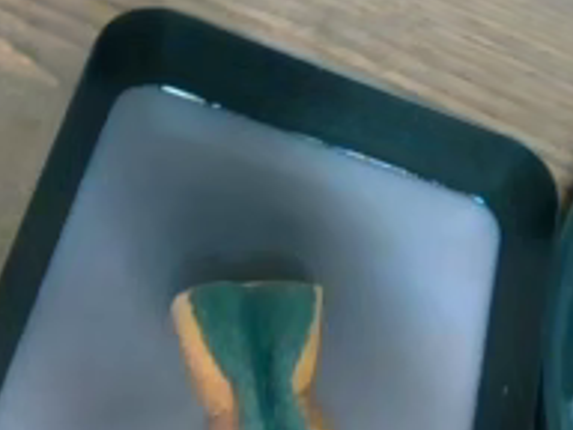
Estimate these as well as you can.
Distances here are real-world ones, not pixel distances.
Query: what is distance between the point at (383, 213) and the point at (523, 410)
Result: roughly 100 mm
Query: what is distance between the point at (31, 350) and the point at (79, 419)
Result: roughly 29 mm
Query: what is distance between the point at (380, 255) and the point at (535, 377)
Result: roughly 80 mm
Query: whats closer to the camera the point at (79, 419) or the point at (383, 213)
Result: the point at (79, 419)
